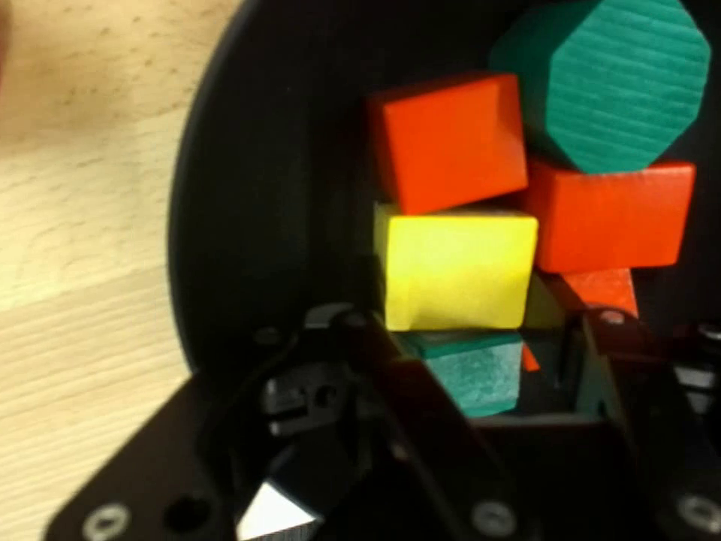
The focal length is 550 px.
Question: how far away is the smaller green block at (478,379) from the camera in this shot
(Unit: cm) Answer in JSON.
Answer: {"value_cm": 14.3}

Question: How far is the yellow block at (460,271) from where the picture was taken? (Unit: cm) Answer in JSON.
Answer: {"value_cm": 13.8}

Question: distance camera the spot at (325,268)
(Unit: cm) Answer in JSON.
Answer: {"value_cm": 15.8}

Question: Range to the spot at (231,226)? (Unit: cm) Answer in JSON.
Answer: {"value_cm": 12.1}

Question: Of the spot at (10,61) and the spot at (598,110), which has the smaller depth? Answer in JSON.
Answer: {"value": "spot at (598,110)"}

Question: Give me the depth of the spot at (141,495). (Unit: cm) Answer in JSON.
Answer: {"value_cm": 7.6}

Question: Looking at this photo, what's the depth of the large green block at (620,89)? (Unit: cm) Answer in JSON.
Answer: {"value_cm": 11.6}

